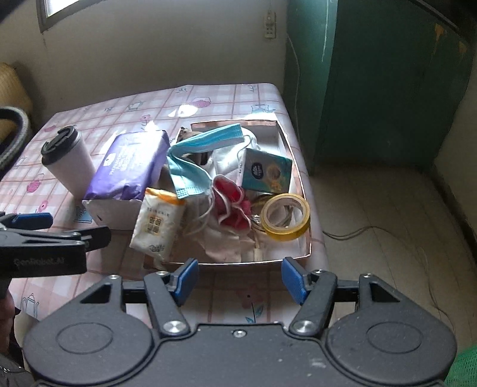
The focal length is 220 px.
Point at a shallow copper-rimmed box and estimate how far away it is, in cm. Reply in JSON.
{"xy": [299, 185], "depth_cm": 30.0}
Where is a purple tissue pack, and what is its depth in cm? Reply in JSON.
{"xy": [131, 164], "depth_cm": 27.7}
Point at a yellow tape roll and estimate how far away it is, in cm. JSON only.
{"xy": [286, 216], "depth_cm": 28.0}
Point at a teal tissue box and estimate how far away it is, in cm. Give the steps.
Pixel: (266, 174)
Edge pixels: (264, 192), (270, 153)
Size in pixels = sqrt((270 - 264)^2 + (192 - 153)^2) = 39 px
Real size ≈ 5.4 cm
Distance from the camera = focal length * real size / size in pixels = 220 * 5.4 / 39 = 30.5 cm
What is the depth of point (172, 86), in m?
1.106
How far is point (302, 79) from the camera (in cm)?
83.4
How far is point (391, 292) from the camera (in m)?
0.068
